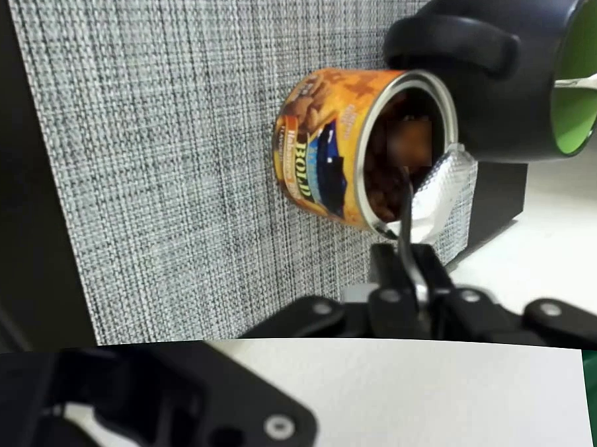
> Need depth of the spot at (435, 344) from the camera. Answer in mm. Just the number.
100
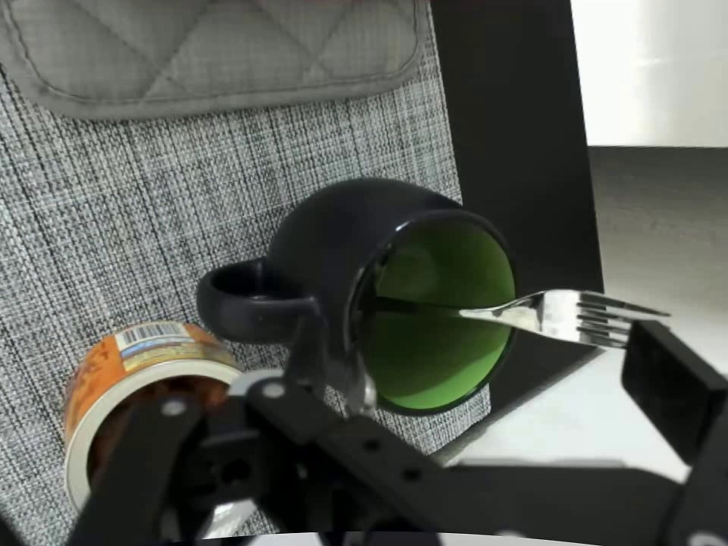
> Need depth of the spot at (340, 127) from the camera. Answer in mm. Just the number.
302
